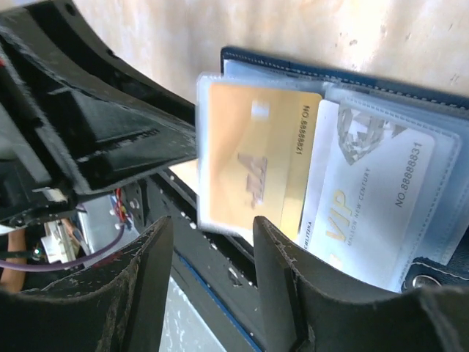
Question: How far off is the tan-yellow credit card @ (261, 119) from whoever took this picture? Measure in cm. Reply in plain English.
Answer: In this image, the depth of the tan-yellow credit card @ (261, 119) is roughly 15.8 cm.

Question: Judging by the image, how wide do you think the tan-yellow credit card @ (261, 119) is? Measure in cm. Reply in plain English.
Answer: The tan-yellow credit card @ (261, 119) measures 5.5 cm across.

